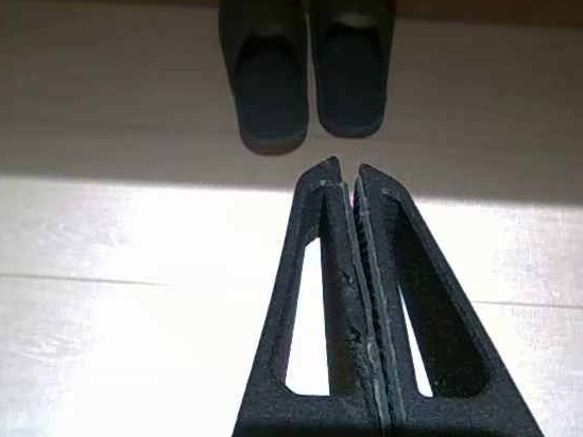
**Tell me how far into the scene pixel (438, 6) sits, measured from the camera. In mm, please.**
903 mm

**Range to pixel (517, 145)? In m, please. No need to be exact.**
0.81 m

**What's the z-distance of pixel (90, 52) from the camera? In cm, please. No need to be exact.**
86 cm

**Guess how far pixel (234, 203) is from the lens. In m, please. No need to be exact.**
0.77 m

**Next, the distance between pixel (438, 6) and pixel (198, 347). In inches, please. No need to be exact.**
21 in

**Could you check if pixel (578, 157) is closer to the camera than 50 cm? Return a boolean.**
false

